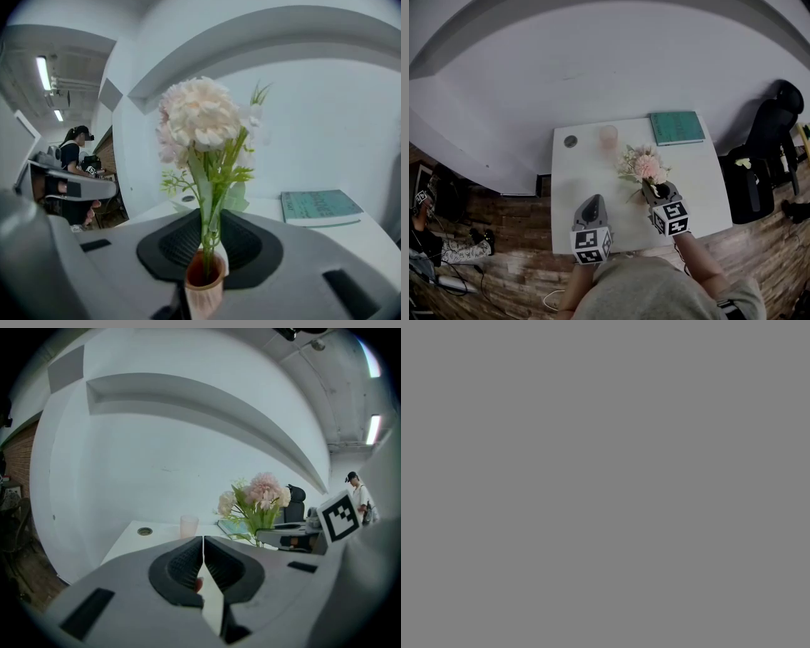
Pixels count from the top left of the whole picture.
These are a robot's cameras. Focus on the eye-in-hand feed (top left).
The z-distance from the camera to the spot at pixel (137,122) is 804 millimeters.
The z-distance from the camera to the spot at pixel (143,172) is 836 millimeters.
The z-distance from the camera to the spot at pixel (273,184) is 375 millimeters.
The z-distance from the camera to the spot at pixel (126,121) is 734 millimeters.
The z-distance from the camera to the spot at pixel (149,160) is 880 millimeters.
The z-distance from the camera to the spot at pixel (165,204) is 479 millimeters.
